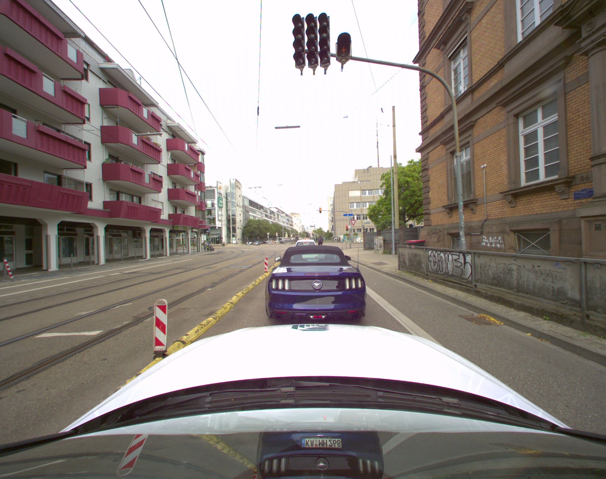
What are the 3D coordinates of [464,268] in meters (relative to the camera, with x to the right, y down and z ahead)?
(3.95, 0.76, 5.69)

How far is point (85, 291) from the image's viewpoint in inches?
292

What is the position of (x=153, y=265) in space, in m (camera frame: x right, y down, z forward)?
(-10.92, 1.91, 16.13)

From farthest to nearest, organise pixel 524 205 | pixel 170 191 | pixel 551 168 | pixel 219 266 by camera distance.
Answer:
1. pixel 170 191
2. pixel 219 266
3. pixel 524 205
4. pixel 551 168

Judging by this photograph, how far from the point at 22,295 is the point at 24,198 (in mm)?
6898

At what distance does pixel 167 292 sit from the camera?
22.3ft

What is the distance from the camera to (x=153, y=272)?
11950mm

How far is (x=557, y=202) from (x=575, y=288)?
415 cm

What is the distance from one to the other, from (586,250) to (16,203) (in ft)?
68.5

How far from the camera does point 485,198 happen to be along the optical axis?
8.37 meters

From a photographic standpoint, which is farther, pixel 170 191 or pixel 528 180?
pixel 170 191

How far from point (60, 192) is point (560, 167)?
21.4 meters

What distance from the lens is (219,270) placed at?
12121 mm

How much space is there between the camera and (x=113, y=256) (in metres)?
22.1

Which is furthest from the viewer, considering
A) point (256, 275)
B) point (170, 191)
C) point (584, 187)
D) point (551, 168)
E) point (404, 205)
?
point (404, 205)

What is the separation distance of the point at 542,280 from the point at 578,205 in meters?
2.94

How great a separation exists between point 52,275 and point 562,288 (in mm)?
19840

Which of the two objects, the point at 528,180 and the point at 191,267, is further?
the point at 191,267

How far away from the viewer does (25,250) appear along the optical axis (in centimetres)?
1528

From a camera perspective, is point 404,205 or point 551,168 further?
point 404,205

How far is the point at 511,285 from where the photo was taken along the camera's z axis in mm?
4436

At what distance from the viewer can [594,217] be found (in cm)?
492

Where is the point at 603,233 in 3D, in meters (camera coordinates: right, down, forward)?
(6.26, -0.10, 4.79)
